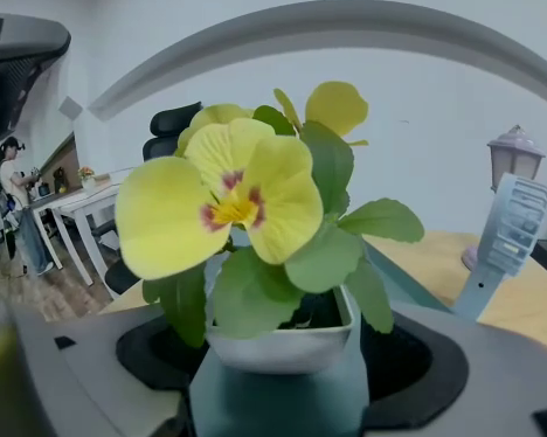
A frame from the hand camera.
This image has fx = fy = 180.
Q: Is the point at [389, 131] or is the point at [182, 62] the farther one from the camera?
A: the point at [182, 62]
Q: Please report the distance between the lens and the point at [132, 116].
A: 41.5 inches
Q: Which one is more distant from the lens: the point at [318, 51] or the point at [248, 96]?
A: the point at [248, 96]
Q: depth of the point at [395, 185]
A: 29.8 inches
Q: Is the point at [423, 193] out past 50 inches from the camera? Yes or no?
A: no
